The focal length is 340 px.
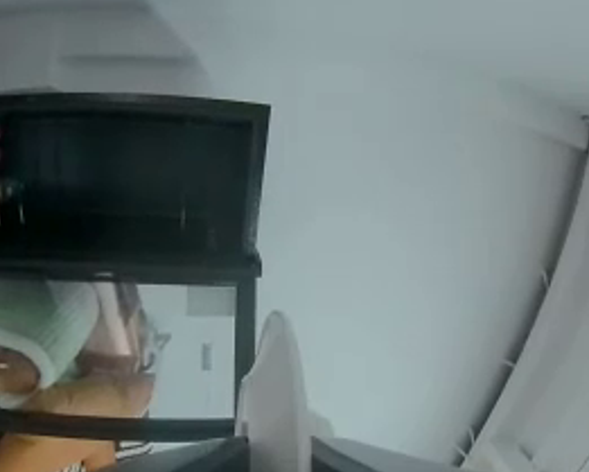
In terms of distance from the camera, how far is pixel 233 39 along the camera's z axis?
864 millimetres

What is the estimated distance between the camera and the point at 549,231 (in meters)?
1.233

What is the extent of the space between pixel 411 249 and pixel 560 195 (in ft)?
2.272

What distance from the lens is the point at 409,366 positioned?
1.339m

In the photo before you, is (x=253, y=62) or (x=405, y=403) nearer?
(x=253, y=62)

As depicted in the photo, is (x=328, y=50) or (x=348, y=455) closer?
(x=348, y=455)

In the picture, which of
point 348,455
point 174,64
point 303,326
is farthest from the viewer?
point 303,326

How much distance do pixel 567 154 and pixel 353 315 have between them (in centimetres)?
104.7

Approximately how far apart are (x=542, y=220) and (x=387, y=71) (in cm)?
86.8

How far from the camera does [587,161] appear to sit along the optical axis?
1.146 m

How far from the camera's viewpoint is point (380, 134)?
102.0cm

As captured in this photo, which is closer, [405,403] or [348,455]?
[348,455]

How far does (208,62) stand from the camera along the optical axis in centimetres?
87.9

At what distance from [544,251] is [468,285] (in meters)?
0.397

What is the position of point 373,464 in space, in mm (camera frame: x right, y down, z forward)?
(22, 62, 80)

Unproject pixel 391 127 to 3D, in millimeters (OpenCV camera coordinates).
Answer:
(297, -335, 1016)

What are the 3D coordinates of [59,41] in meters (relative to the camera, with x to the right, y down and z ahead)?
(-0.648, -0.564, 0.784)

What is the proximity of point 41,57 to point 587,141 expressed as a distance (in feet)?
6.173

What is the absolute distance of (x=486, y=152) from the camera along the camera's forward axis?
1.083 meters

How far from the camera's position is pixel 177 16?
0.815 metres

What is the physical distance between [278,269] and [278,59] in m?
0.640

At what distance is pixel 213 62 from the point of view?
88.2 centimetres

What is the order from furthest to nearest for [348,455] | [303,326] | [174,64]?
[303,326]
[174,64]
[348,455]
